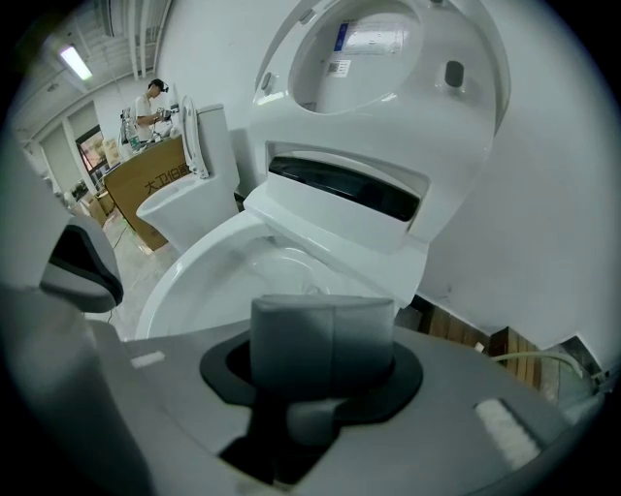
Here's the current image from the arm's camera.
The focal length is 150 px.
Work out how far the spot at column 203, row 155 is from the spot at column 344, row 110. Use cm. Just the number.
67.3
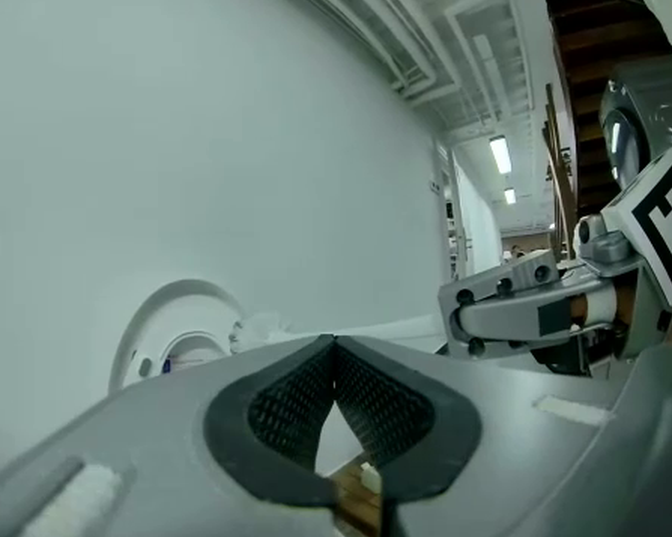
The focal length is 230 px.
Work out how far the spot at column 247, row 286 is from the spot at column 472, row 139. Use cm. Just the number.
297.8
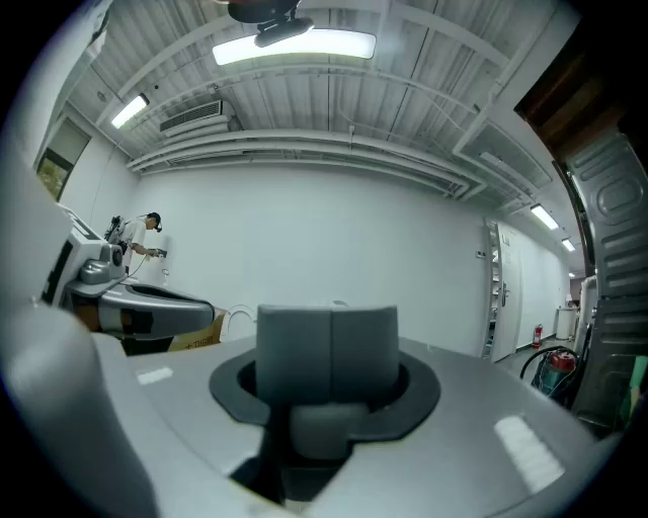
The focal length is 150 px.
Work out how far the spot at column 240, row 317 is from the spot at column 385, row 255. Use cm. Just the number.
149.5
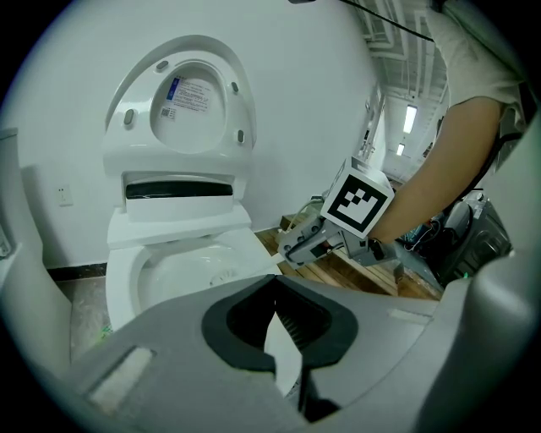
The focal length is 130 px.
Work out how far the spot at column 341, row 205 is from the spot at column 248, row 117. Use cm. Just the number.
39.5
